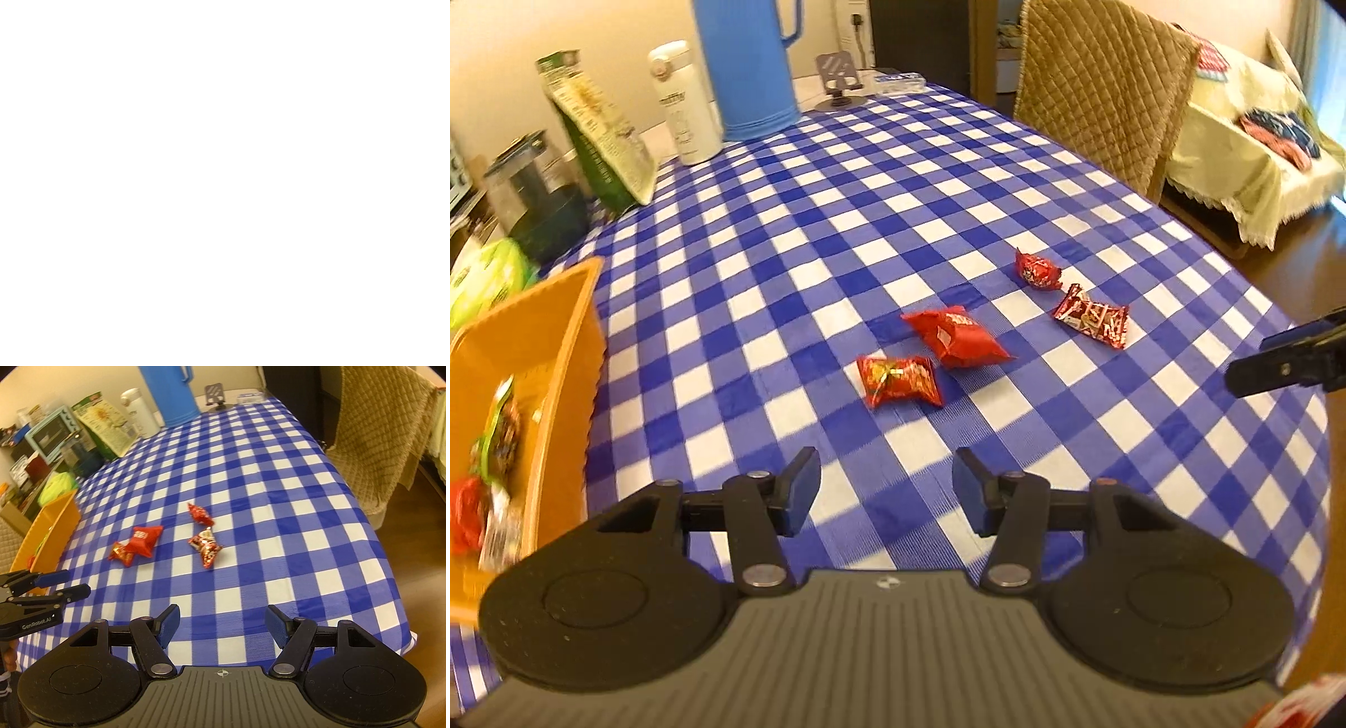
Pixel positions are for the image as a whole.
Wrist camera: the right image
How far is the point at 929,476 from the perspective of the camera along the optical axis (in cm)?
20.9

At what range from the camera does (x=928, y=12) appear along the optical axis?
0.81 metres

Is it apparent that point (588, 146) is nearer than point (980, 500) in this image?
No

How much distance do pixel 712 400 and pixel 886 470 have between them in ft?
0.40

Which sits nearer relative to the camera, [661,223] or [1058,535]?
[1058,535]

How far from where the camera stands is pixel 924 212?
1.183 feet

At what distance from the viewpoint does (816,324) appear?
283 millimetres

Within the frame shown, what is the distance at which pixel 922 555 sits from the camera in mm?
183

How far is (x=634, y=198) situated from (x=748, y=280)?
276mm

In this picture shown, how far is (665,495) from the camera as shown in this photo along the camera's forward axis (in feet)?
0.27

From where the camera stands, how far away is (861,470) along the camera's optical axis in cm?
21.5

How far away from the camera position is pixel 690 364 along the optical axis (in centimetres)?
27.1

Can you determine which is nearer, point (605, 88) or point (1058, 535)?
point (1058, 535)

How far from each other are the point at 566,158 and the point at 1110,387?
0.65 metres

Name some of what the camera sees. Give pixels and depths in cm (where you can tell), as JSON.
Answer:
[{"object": "orange bin", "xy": [562, 335]}, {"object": "plain red snack packet", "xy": [954, 338], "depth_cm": 22.8}, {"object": "checked cloth", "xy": [798, 236], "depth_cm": 35.2}, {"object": "white bottle", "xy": [689, 107], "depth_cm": 43.8}]

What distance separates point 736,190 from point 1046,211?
1.086 feet

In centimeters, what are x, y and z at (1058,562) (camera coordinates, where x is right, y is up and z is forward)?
(8.2, -9.9, 17.0)

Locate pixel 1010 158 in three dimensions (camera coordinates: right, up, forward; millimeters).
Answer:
(141, 224, 427)
